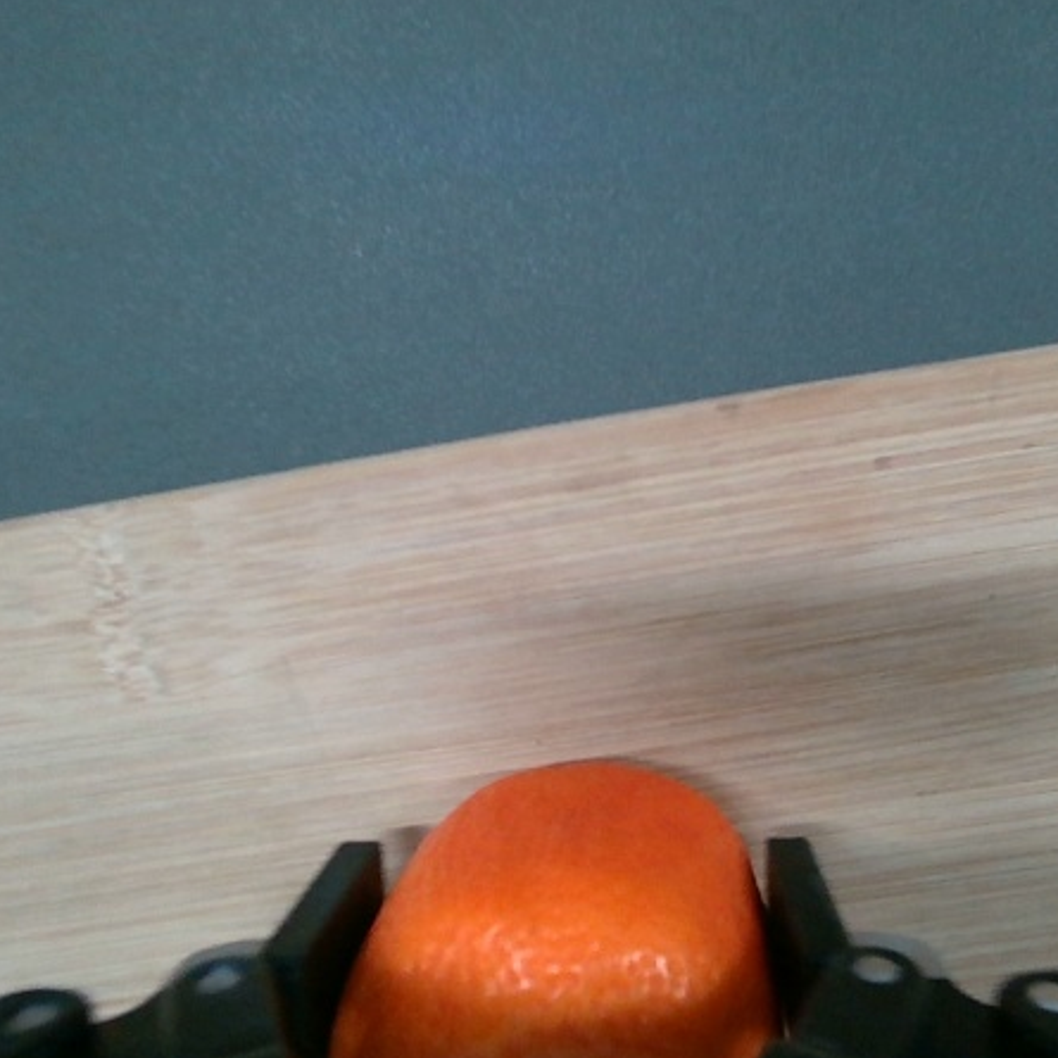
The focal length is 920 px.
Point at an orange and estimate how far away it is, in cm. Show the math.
Location: (562, 971)
Edge pixels: (364, 946), (764, 946)
Span in pixels = 764 - 364 = 400 px
Actual span: about 5.5 cm
Depth = focal length * actual span / span in pixels = 920 * 5.5 / 400 = 12.7 cm
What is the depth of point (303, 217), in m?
0.16
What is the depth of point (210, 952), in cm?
11.7
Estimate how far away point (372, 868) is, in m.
0.15
